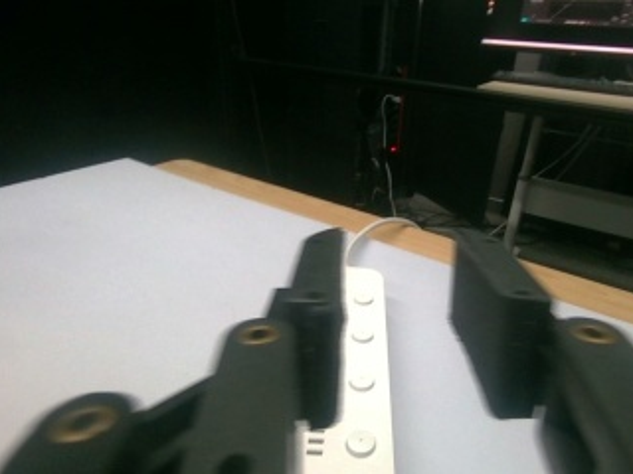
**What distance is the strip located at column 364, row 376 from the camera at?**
Approximately 0.8ft

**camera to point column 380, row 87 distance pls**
Approximately 4.0ft

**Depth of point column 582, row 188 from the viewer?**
Approximately 5.3ft

